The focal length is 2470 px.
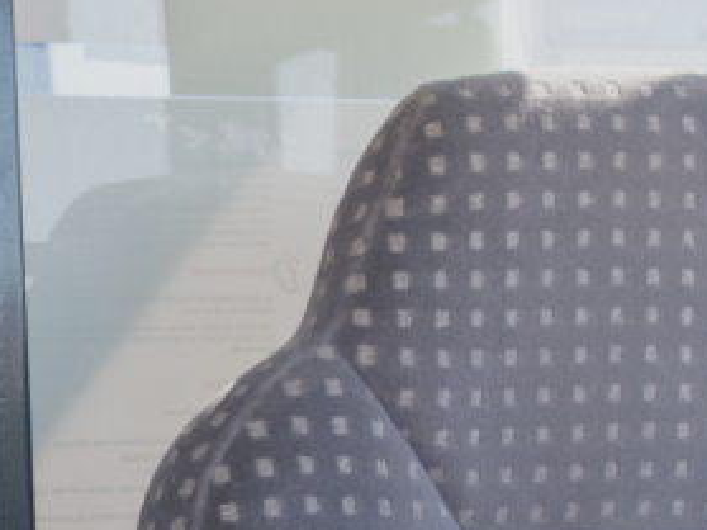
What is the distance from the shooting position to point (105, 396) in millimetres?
1738

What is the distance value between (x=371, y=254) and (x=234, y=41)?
211 millimetres

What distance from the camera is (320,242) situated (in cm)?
173

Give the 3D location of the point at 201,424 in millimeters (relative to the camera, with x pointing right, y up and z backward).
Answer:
(-99, -101, -1572)

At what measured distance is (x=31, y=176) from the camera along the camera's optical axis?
1.63 metres

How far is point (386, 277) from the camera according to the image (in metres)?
1.59

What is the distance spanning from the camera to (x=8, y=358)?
3.49 ft

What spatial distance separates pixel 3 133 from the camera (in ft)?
3.50

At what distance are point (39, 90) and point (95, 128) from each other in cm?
5

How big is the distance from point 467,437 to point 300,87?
0.28 meters

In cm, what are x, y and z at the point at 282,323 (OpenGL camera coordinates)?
(-5, -4, -176)

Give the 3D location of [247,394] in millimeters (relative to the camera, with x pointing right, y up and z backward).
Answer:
(-70, -81, -1560)

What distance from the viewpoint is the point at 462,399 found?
1.61 m

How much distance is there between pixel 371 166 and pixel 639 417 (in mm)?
241

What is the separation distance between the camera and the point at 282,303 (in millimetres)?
1756

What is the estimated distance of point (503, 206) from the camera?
1616mm

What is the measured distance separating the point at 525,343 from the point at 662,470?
5.1 inches
